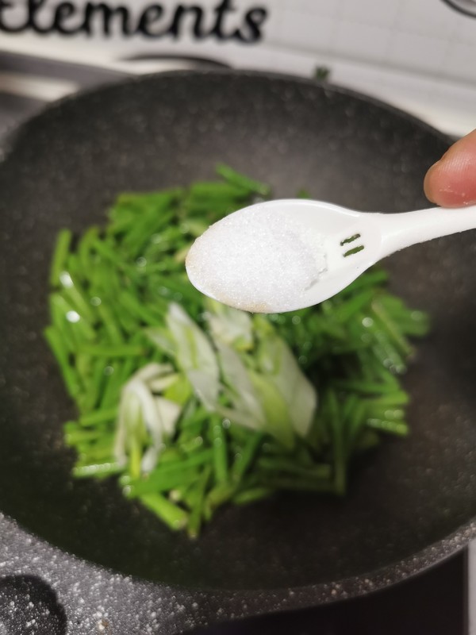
**How far is the green vegetable in pan from me, looking through this camera? Reply in plain English.**
I'd estimate 49.1 cm.

**The green vegetable in pan: how wide? Reply in plain English.**
Looks like 21.5 cm.

